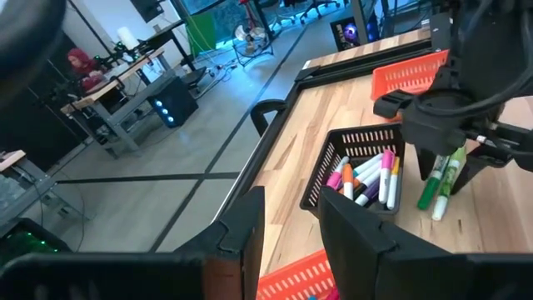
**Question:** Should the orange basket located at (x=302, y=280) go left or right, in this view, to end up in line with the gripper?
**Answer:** Left.

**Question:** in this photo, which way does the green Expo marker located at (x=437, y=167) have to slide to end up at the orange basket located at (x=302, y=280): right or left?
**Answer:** Left.

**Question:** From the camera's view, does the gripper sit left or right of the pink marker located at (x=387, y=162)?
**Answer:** Left.

